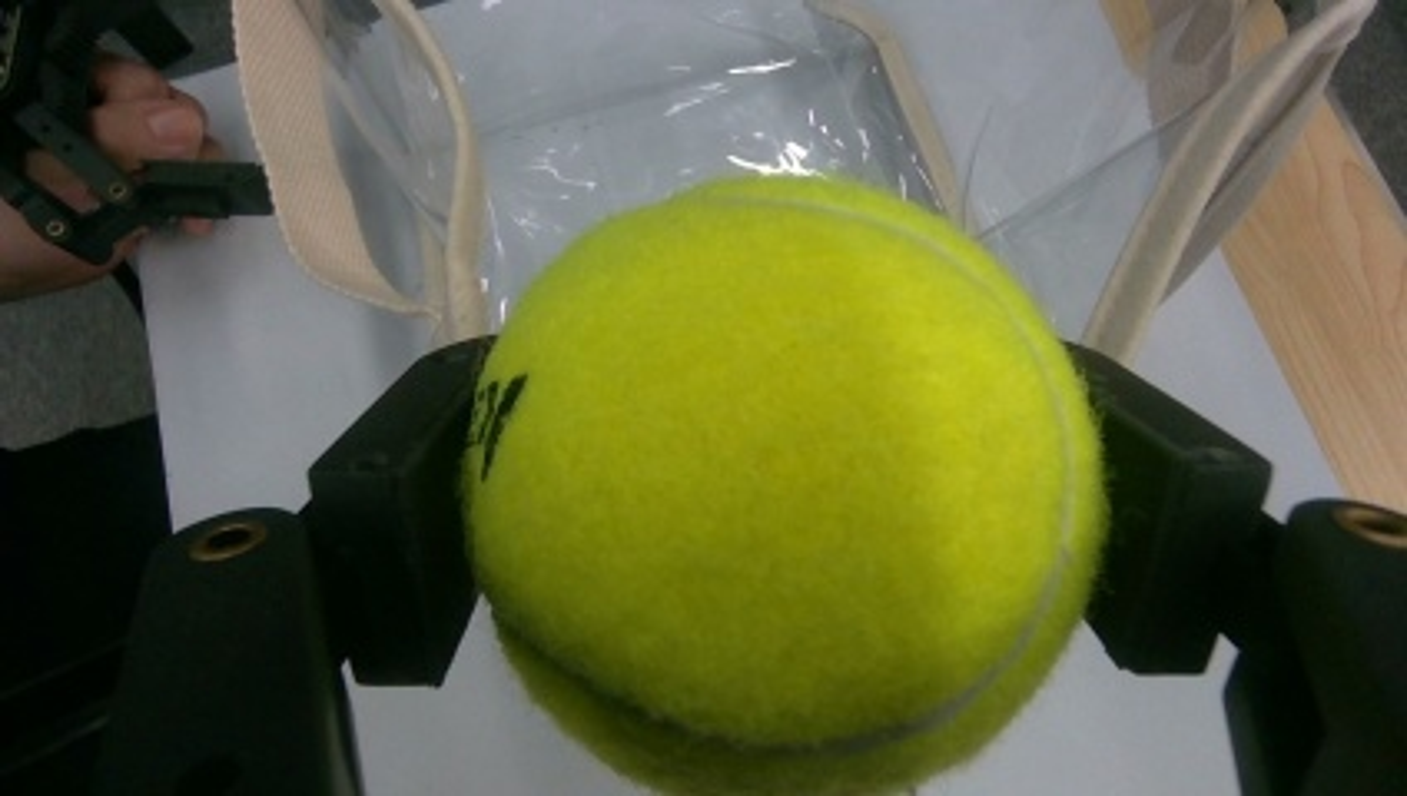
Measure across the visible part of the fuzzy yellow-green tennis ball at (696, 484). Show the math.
Physical size ≈ 6.8 cm
Edge pixels: (466, 484), (1103, 484)
Size in pixels = 1103 - 466 = 637 px
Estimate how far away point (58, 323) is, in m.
1.15
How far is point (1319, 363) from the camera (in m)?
0.32
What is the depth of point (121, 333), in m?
1.15
